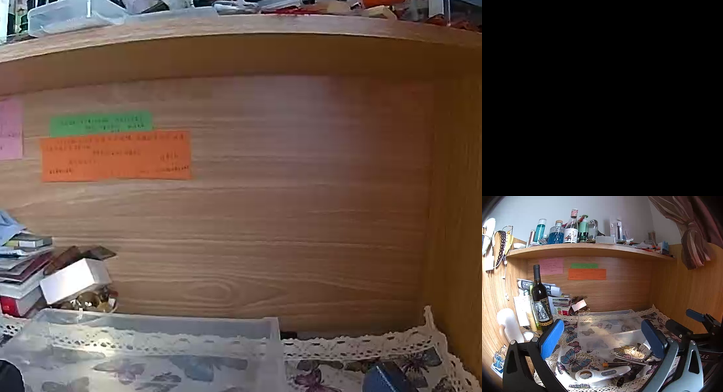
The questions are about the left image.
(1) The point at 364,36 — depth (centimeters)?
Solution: 27.6 centimeters.
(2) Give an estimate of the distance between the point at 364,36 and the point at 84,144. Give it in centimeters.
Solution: 37.6 centimeters.
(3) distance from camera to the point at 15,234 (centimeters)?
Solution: 48.7 centimeters.
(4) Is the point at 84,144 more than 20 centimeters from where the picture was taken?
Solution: Yes.
